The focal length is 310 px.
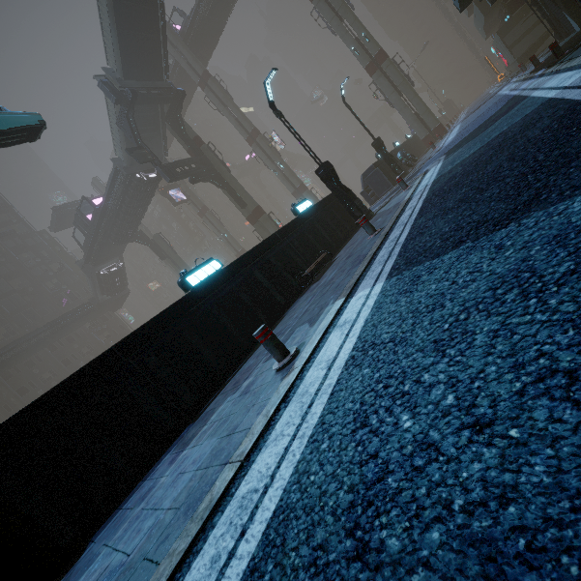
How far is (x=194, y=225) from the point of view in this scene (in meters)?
79.6

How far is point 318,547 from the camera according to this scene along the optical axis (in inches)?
56.4

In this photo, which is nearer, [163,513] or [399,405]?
[399,405]

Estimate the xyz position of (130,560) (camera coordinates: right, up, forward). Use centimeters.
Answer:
(-141, -239, 283)

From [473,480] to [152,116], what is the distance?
117 feet

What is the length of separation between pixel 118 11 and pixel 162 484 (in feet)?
102

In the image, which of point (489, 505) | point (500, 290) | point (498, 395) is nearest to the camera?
point (489, 505)

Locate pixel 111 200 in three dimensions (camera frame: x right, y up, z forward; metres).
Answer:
(-18.41, 9.32, 32.31)

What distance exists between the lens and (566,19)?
565 inches

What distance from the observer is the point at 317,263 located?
951cm

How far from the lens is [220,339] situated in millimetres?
6953

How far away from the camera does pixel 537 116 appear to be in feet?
18.0

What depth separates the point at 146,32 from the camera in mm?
24702

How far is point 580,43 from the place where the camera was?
933cm

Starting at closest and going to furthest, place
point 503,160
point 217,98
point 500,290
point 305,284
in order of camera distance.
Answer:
point 500,290 → point 503,160 → point 305,284 → point 217,98

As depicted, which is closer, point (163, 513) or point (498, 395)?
point (498, 395)

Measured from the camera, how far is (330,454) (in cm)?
192

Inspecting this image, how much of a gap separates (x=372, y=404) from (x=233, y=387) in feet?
13.2

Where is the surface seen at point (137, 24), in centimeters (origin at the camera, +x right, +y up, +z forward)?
(-1177, 2060, 2390)

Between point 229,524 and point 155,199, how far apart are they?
287 feet

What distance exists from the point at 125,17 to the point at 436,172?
27140mm

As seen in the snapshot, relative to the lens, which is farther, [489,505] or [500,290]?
[500,290]

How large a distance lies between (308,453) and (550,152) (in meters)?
4.13
